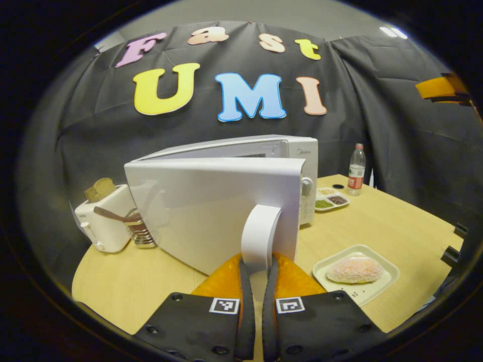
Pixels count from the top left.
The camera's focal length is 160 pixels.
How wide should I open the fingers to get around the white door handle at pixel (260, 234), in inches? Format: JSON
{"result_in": 1}
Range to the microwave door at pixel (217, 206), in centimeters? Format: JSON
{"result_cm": 15}
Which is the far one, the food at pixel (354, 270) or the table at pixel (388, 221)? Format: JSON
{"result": "table"}
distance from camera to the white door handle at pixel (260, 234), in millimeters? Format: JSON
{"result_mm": 109}
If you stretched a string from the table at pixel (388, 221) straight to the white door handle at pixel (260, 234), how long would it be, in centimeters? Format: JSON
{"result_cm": 52}
